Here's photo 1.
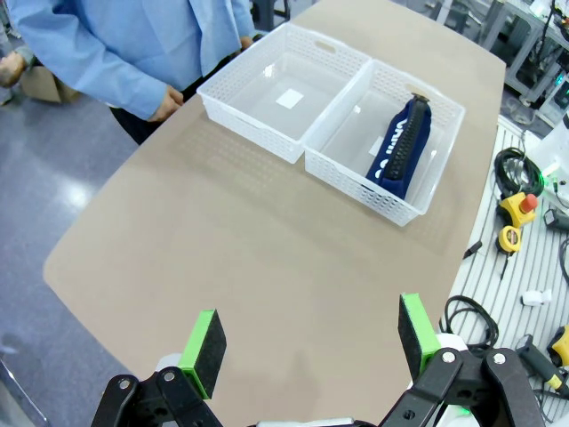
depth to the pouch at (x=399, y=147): 476 mm
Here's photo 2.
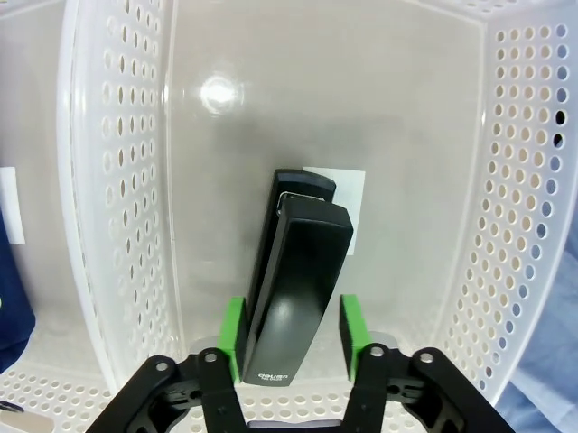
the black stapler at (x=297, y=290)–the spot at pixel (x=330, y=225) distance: 32 mm
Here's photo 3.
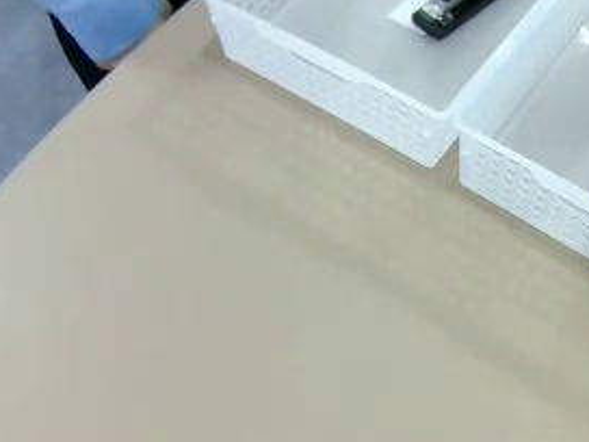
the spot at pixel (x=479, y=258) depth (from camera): 513 mm
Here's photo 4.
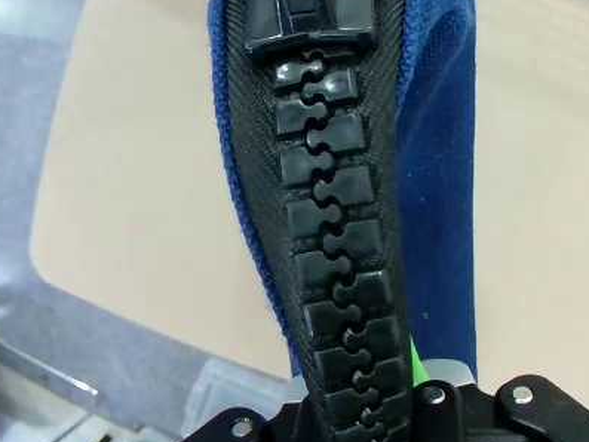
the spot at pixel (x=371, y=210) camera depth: 78 mm
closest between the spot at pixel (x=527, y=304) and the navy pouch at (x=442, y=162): the navy pouch at (x=442, y=162)
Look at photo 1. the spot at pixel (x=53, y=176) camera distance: 1552 mm
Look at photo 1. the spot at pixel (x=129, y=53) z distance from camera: 537 mm
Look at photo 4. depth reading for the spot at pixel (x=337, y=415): 84 mm
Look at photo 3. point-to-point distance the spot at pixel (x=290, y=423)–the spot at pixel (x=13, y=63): 1703 mm
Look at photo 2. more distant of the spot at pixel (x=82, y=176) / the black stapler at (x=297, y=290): the black stapler at (x=297, y=290)
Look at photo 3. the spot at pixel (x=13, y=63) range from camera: 1915 mm
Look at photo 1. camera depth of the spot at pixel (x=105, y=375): 1154 mm
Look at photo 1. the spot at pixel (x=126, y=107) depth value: 555 mm
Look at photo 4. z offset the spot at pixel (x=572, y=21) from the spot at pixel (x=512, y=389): 298 mm
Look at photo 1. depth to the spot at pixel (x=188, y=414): 78 mm
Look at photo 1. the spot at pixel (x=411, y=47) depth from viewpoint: 744 mm
